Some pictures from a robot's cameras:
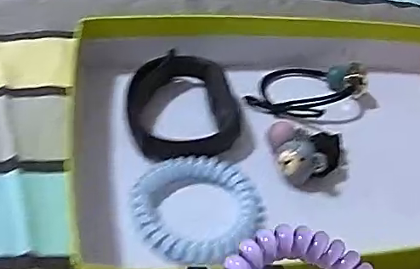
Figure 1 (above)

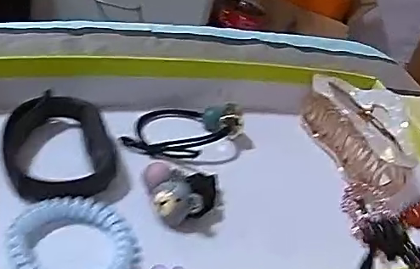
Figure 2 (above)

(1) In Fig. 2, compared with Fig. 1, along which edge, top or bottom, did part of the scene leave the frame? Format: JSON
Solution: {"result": "bottom"}
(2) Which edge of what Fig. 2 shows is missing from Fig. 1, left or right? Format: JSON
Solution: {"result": "right"}
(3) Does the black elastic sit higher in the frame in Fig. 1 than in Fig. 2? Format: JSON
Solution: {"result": "yes"}
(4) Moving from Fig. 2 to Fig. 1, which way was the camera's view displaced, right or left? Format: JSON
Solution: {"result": "left"}
